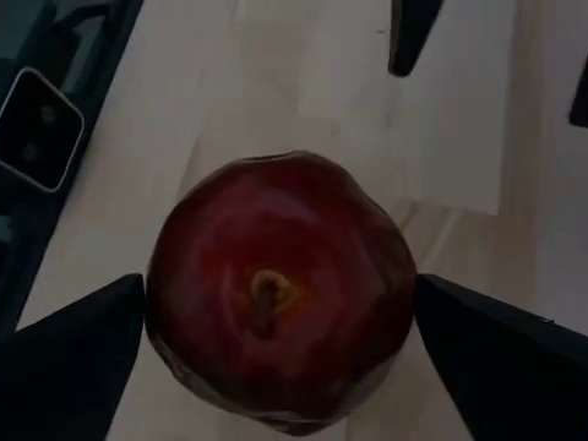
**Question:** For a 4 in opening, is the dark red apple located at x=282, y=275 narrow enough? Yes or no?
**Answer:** yes

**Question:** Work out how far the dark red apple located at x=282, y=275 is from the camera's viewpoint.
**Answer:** 89 mm

